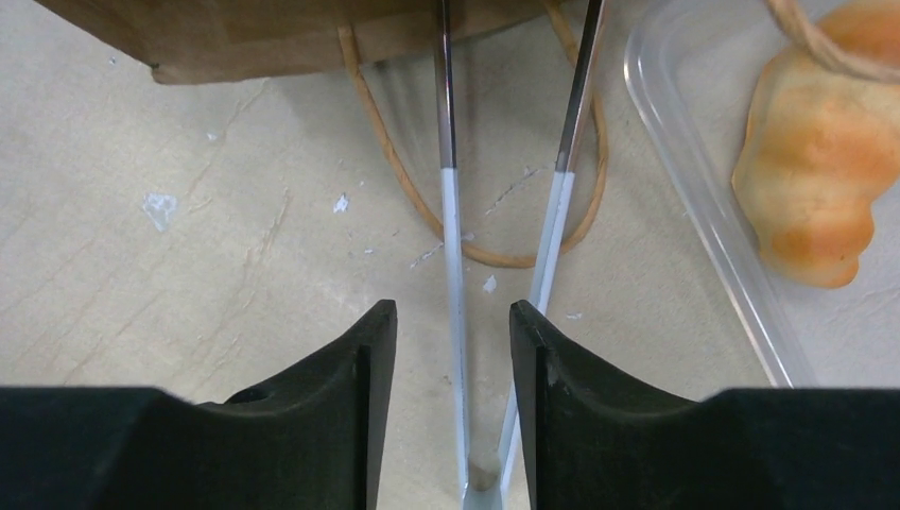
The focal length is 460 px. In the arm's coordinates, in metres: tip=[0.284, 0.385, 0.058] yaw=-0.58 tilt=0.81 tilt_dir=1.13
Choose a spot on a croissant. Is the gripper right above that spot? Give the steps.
Croissant: at (816, 167)
Where the gripper would land: (470, 289)
Error right in the picture ~ 0.110 m
Error up in the picture ~ 0.045 m
Picture right, in the arm's axes = (cos(yaw), sin(yaw)) = (cos(-0.58), sin(-0.58)) = (0.836, -0.548)
Picture up, in the arm's axes = (-sin(yaw), cos(yaw)) = (0.548, 0.836)
Move = error right * picture right + error up * picture up = 0.110 * (0.836, -0.548) + 0.045 * (0.548, 0.836) = (0.117, -0.023) m
New position = tip + move = (0.284, 0.385) + (0.117, -0.023) = (0.401, 0.362) m
Distance to move = sqrt(0.117**2 + (-0.023)**2) = 0.119 m
Lined up (within 0.02 m)? 0.119 >= 0.02, so no
